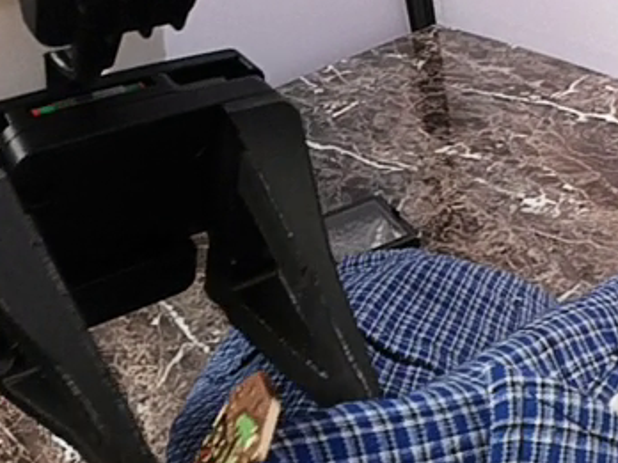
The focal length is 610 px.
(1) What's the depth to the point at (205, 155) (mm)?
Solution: 156mm
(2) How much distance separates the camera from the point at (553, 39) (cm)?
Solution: 66.1cm
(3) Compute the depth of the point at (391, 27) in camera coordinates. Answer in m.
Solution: 0.835m
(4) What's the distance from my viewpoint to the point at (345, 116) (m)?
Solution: 0.633m
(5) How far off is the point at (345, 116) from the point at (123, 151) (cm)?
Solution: 51.0cm
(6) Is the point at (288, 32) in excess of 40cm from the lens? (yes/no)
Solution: yes
